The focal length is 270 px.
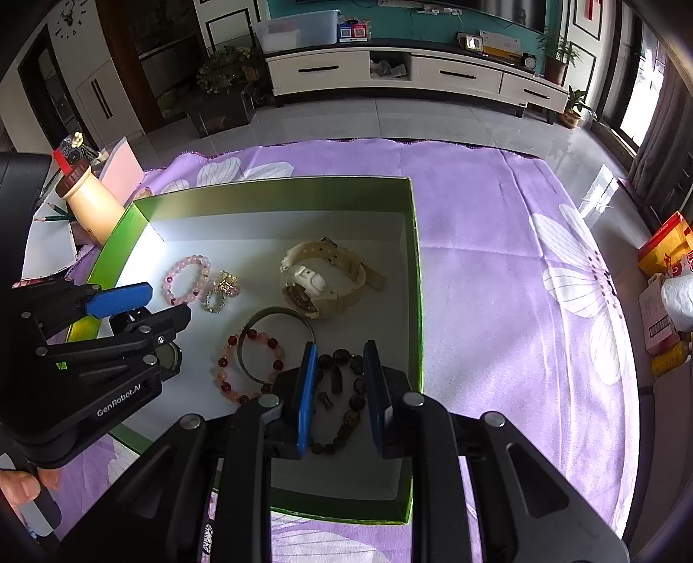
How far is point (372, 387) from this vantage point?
8.9 cm

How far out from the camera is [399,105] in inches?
52.24

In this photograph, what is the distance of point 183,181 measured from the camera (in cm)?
33.9

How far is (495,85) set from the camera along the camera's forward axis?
44.50 inches

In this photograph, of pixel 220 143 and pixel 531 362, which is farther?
pixel 220 143

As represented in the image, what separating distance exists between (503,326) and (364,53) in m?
1.608

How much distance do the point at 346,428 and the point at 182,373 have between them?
144 millimetres

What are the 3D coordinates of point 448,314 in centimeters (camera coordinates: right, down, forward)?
(8.4, 2.6, 20.0)

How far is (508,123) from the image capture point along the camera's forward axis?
48.43 inches

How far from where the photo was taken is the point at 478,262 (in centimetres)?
22.1

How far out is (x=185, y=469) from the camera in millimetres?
45

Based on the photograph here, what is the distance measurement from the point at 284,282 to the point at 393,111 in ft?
4.907

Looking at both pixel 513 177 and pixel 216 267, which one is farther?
pixel 513 177

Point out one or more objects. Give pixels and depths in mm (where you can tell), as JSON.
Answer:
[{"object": "long white TV cabinet", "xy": [415, 73], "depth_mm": 1177}, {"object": "pale tiled floor", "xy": [415, 116], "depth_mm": 1243}, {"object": "wall clock", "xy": [72, 17]}]

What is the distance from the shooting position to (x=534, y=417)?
0.146 meters

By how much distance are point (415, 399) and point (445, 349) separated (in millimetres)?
123

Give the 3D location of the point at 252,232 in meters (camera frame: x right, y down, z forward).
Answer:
(-0.086, -0.048, 0.244)

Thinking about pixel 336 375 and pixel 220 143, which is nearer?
pixel 336 375
